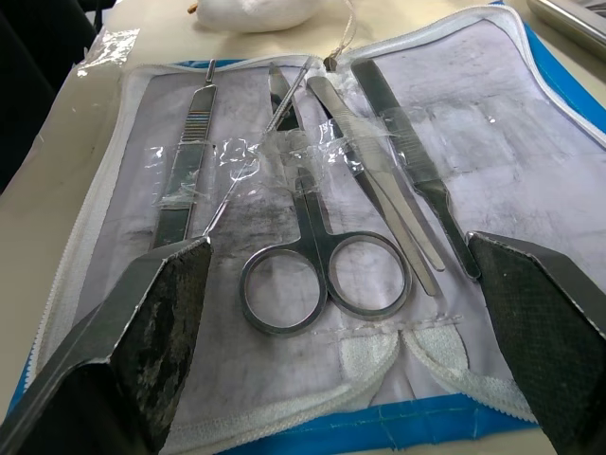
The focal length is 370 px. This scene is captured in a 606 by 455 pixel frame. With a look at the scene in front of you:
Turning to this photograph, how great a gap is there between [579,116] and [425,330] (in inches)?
3.80

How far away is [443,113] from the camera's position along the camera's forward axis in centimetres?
13.5

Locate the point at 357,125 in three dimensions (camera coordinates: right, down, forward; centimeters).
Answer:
(2.0, -3.6, 13.3)

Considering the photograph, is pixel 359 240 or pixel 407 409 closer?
pixel 407 409

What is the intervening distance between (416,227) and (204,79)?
0.373 ft

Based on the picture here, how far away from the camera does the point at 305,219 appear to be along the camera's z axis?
111 millimetres

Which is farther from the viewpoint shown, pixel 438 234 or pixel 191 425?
pixel 438 234

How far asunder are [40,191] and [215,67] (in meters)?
0.088

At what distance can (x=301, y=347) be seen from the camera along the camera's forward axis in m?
0.088

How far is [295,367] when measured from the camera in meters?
0.085

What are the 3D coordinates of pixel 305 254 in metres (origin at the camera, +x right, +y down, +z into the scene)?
(0.001, 0.008, 0.104)

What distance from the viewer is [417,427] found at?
0.075 metres

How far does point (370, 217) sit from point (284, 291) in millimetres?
34

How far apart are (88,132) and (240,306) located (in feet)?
0.350

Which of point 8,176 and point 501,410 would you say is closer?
point 501,410

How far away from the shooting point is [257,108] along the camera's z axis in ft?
0.481

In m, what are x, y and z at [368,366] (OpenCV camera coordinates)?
(0.015, 0.032, 0.083)

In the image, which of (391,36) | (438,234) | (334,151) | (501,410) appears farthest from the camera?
(391,36)

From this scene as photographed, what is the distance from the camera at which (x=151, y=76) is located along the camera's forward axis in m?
0.164

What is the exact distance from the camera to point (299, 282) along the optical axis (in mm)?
99

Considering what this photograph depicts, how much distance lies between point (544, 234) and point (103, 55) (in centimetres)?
22.3

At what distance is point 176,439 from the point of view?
7.3 centimetres

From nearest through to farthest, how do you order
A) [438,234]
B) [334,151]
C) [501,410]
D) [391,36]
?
[501,410], [438,234], [334,151], [391,36]
